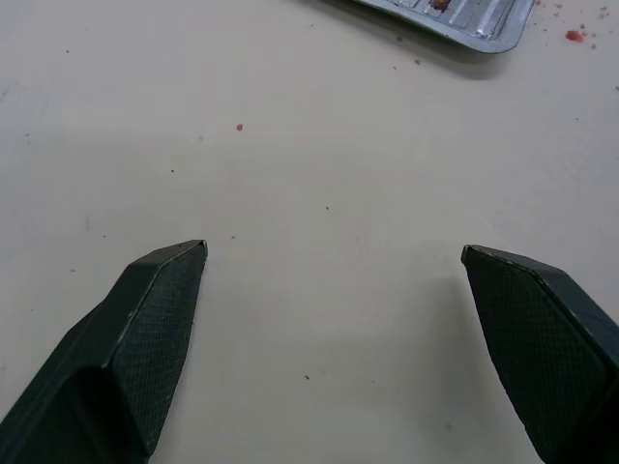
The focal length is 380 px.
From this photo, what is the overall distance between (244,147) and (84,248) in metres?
0.06

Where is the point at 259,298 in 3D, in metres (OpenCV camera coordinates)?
(-0.012, 0.017, 0.103)

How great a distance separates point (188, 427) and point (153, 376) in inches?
1.03

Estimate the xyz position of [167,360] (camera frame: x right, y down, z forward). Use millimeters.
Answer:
(-27, 25, 75)

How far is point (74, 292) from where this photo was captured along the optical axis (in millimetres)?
103

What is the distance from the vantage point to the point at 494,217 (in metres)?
0.12

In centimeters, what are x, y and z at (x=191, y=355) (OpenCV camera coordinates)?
(-2.8, 3.0, 9.5)

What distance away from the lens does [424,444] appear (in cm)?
8.7

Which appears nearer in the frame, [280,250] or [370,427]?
[370,427]

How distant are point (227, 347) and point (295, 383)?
0.02 m

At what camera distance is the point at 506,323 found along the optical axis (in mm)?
81

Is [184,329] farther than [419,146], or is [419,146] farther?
[419,146]

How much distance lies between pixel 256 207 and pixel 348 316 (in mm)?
43

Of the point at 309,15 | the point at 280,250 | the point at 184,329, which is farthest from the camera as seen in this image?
the point at 309,15

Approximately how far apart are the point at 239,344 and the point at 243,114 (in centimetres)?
8.0

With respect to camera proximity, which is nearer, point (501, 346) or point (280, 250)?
point (501, 346)

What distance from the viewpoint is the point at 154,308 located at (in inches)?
2.76

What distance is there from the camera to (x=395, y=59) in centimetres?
15.1

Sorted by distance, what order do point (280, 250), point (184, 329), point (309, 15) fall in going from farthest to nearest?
point (309, 15)
point (280, 250)
point (184, 329)

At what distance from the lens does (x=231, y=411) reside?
9.0cm

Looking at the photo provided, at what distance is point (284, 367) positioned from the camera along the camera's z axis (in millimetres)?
95

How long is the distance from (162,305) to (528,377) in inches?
2.87

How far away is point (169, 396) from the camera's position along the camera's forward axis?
0.250ft
